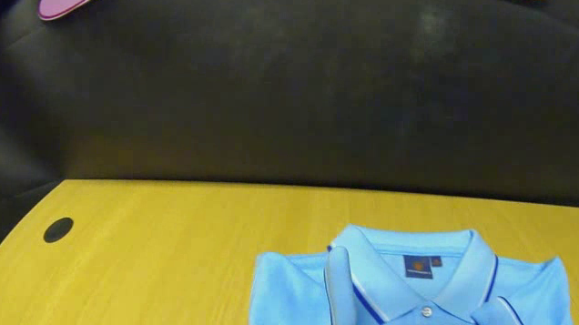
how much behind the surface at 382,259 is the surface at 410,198 approximately 0.101 metres
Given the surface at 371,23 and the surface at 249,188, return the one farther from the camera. the surface at 249,188
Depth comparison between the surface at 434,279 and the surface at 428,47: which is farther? the surface at 428,47
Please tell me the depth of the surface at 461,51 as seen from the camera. approximately 0.232 metres
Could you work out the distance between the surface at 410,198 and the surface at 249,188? approximately 0.192 metres
